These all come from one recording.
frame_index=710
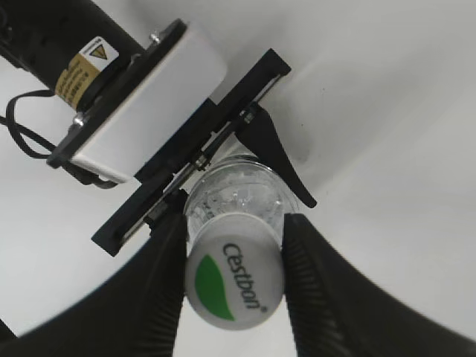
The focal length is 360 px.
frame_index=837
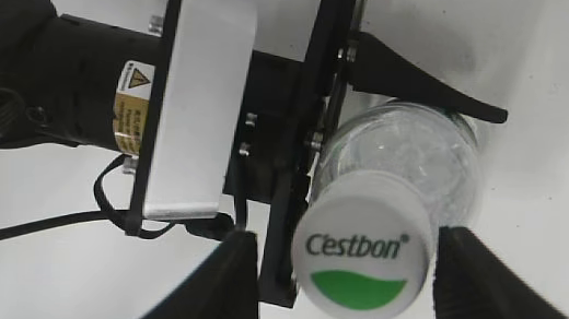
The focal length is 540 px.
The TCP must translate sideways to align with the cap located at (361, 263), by 0.3 cm to the right.
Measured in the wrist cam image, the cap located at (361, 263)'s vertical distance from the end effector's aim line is 0.4 cm up.
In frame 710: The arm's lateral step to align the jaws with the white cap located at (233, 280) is 0.1 cm to the left.
